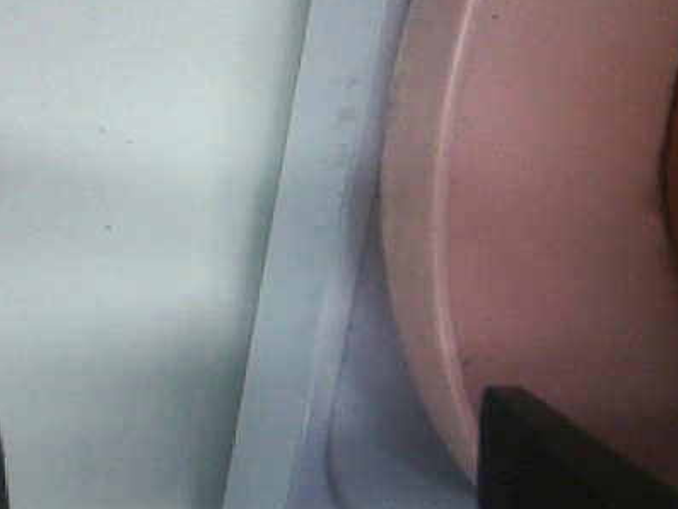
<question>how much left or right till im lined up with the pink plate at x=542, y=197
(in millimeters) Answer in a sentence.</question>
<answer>Measured left/right from the fingertips, the pink plate at x=542, y=197 sits 71 millimeters right.</answer>
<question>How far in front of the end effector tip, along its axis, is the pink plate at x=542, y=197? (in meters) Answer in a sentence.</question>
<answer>Along the tool axis, the pink plate at x=542, y=197 sits beyond the tool tip by 0.080 meters.</answer>
